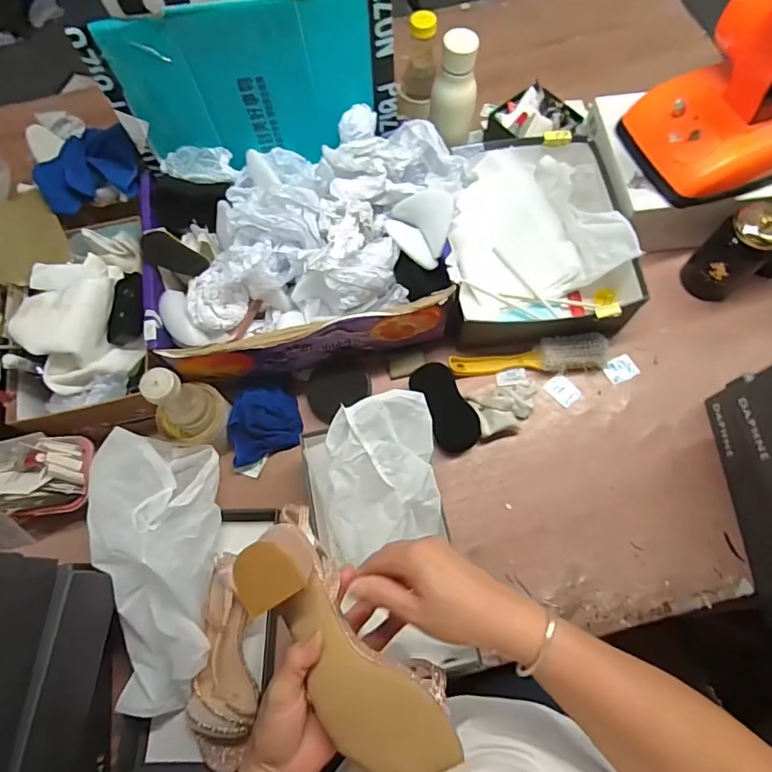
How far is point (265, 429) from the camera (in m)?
0.65
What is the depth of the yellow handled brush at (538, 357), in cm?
70.4
